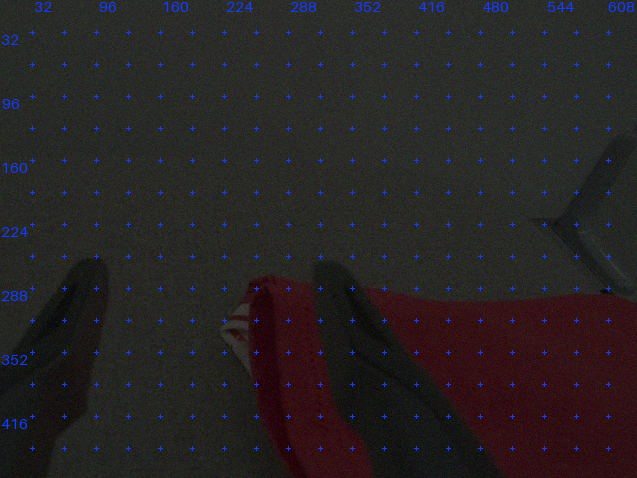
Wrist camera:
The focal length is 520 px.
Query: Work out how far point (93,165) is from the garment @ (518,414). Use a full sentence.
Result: Taking depth into account, point (93,165) and the garment @ (518,414) are 269 mm apart.
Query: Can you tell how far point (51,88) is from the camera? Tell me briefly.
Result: Looking through the camera, point (51,88) is about 537 mm away.
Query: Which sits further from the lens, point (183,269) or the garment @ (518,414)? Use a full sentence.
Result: Comparing how far the garment @ (518,414) and point (183,269) are from the camera, the farther is point (183,269).
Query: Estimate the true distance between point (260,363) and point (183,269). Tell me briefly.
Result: From point (260,363) to point (183,269) it is 85 mm.
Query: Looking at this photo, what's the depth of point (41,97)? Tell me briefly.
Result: Point (41,97) is at a depth of 537 mm.
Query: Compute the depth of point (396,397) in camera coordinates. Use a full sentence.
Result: From the viewpoint of this photo, point (396,397) is 81 mm away.
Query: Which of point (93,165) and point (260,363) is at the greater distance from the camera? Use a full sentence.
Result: Given point (93,165) and point (260,363), the farther one from the lens is point (93,165).
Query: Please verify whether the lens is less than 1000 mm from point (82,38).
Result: yes
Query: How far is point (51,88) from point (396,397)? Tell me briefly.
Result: The distance from point (51,88) to point (396,397) is 584 mm.
